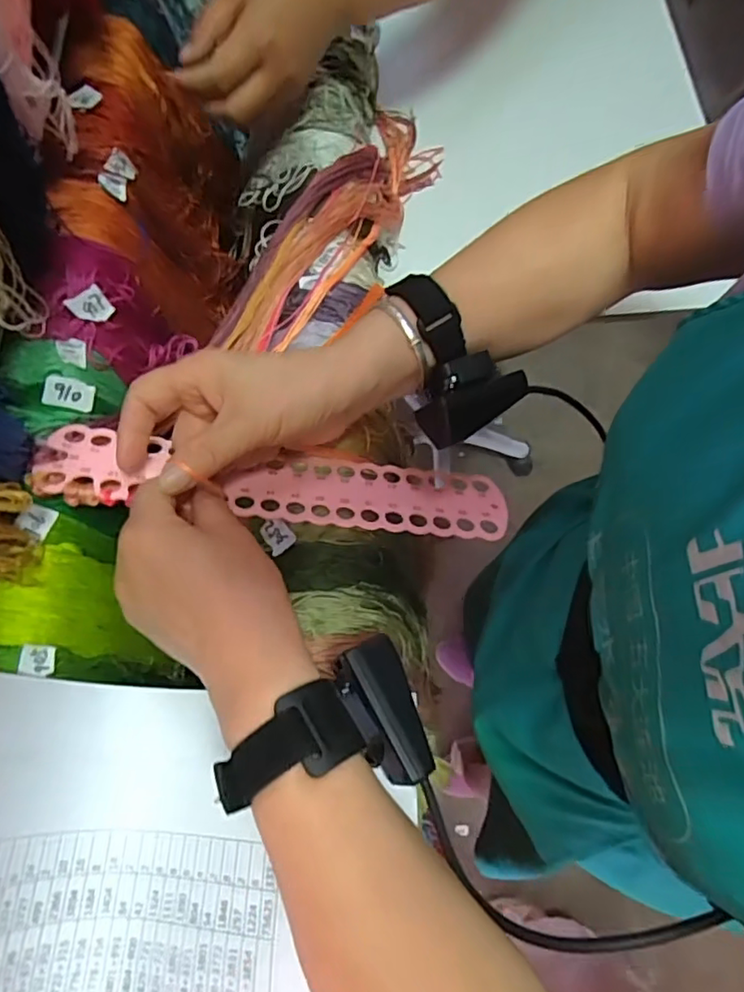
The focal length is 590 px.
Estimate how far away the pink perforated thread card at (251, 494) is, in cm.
38.6
